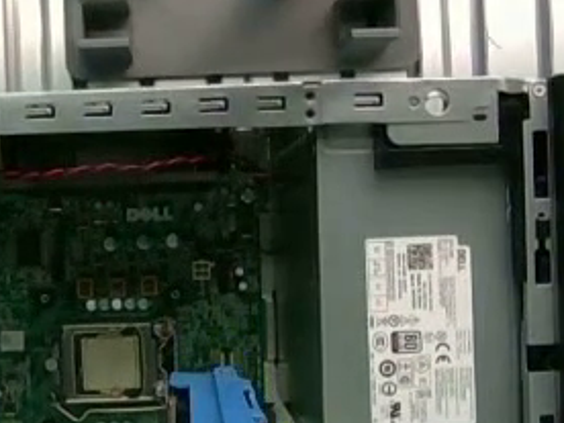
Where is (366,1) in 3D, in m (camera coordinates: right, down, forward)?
(0.046, -0.116, 0.462)

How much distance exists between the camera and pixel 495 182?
338 mm

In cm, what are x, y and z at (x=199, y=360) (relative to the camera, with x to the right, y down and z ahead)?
(-4.8, 8.6, 45.9)

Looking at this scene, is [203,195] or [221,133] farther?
[203,195]

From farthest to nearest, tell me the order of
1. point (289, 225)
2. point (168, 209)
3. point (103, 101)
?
point (168, 209) > point (289, 225) > point (103, 101)

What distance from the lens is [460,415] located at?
0.333m

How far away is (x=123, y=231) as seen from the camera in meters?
0.455

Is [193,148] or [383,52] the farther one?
[383,52]

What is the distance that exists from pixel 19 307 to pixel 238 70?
0.187 meters

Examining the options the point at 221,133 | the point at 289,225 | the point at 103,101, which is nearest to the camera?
the point at 103,101

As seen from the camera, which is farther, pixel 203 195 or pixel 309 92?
pixel 203 195

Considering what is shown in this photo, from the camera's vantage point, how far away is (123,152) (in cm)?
31.6

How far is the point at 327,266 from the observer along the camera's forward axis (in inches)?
12.95

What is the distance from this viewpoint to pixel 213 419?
0.205 metres

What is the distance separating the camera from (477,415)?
1.096 feet

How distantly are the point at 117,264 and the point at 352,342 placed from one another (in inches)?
6.89

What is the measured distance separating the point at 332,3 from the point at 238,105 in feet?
0.651

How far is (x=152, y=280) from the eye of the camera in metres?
0.451

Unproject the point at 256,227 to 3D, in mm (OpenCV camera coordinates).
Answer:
(-16, 10, 467)

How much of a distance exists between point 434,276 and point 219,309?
0.163 m

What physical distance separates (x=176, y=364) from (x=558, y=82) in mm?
259

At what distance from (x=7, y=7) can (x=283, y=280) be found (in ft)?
0.747

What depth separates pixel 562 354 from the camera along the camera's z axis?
329mm
